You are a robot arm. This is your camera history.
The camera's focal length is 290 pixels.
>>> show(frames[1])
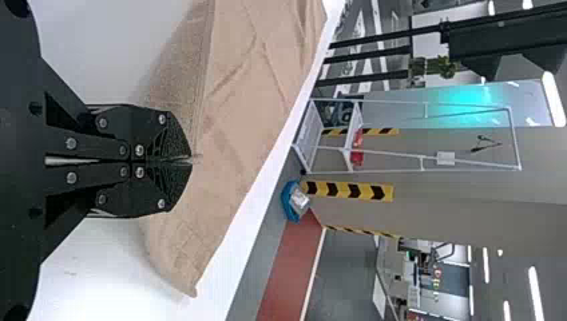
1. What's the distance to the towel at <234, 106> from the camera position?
About 0.471 m
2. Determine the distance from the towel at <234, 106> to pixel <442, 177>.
About 2.101 m
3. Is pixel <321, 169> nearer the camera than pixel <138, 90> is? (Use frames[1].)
No
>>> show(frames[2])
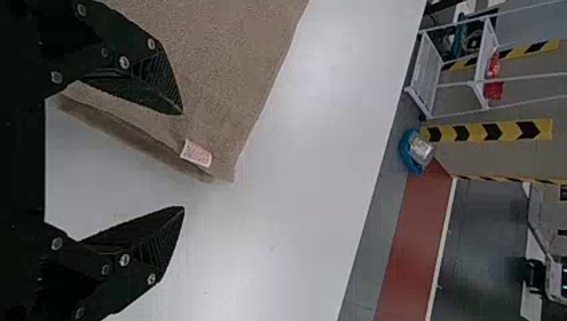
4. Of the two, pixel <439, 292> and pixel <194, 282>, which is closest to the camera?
Pixel <194, 282>
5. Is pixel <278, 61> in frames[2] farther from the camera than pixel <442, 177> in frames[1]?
No
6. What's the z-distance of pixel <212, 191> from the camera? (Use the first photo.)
About 0.427 m
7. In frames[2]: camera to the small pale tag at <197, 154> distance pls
About 0.245 m
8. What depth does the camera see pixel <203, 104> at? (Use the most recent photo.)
About 0.263 m
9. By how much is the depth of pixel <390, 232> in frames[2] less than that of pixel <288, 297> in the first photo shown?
0.457 m
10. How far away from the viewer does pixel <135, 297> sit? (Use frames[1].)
About 0.325 m
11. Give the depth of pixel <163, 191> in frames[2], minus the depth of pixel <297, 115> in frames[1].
-0.442 m
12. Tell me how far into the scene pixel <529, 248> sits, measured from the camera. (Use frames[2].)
About 5.278 m
